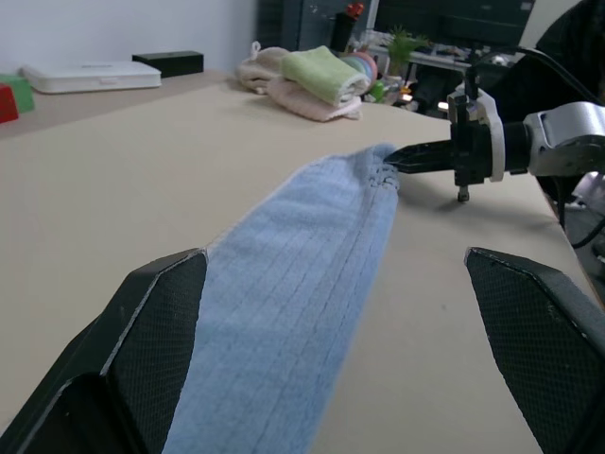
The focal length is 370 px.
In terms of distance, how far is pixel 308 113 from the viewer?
0.616 metres

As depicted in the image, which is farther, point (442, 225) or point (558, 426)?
point (442, 225)

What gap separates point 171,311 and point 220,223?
0.225 metres

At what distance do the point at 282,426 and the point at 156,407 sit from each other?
0.334 ft

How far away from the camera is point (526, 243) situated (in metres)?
0.344

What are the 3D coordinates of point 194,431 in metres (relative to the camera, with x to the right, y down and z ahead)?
(-0.043, 0.081, 0.147)

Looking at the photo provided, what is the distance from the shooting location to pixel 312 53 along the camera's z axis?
0.653 m

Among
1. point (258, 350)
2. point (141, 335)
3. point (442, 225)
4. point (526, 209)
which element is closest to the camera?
point (141, 335)

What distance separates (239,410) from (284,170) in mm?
284

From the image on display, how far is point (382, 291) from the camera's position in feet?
0.828

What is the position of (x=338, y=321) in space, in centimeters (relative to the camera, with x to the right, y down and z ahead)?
(2.2, 5.3, 21.4)

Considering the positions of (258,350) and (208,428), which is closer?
(208,428)

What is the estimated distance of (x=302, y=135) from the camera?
1.751ft

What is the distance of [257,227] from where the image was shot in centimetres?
28.1

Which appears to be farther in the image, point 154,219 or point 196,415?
point 154,219

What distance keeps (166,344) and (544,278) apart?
0.250 feet

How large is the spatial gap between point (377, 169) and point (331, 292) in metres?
0.204

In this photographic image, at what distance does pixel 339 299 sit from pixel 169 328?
163 millimetres

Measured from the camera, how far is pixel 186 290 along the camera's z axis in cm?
8.8

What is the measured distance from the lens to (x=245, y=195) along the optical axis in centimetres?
34.6

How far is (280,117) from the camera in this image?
60.2 cm

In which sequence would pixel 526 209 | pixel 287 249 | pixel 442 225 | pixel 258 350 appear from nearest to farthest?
pixel 258 350, pixel 287 249, pixel 442 225, pixel 526 209

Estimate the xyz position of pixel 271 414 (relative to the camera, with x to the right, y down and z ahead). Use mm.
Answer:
(-13, 80, 160)
